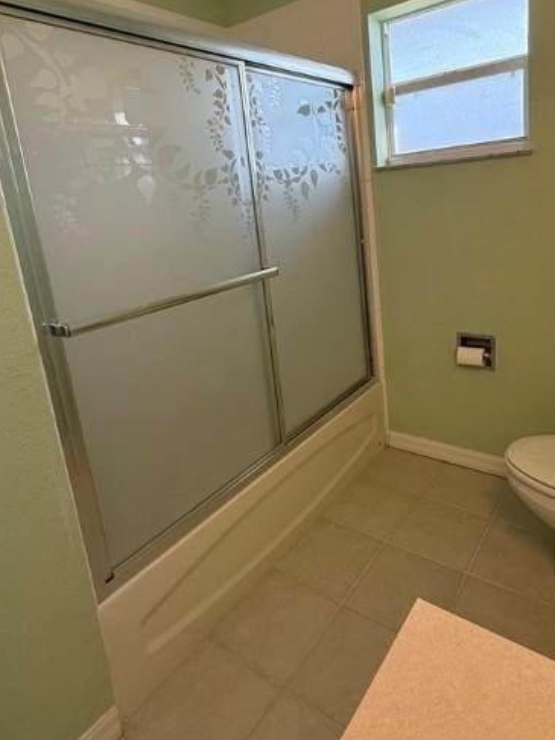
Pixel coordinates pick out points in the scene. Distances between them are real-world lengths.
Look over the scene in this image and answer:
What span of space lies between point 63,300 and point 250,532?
980mm

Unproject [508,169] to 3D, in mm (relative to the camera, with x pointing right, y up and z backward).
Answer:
(851, 739, -1497)

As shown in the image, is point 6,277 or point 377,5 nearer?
point 6,277

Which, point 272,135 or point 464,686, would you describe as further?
point 272,135

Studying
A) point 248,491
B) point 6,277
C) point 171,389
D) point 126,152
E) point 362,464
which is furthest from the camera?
point 362,464

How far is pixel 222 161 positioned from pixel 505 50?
1.12 m

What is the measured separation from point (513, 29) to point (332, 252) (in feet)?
3.43

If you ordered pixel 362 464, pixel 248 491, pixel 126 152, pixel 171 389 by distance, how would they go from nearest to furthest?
pixel 126 152
pixel 171 389
pixel 248 491
pixel 362 464

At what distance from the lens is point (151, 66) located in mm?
1119

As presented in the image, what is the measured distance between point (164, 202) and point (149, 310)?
0.30 metres

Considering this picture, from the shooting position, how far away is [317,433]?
1.87 meters

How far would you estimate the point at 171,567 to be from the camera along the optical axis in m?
1.41

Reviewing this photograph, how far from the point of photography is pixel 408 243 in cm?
185

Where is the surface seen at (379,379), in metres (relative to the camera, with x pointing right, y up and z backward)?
(0.50, -0.02, -2.20)

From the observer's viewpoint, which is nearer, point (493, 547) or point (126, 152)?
point (126, 152)

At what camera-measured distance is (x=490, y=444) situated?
78.1 inches

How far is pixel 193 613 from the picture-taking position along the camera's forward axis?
1512mm

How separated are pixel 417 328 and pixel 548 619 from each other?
43.1 inches

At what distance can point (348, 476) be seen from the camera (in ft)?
6.95

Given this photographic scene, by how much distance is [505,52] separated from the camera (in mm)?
1410

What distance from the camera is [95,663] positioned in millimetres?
1262

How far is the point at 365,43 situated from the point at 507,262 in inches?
41.5

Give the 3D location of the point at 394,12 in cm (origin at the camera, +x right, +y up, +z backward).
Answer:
(46, 143, -156)
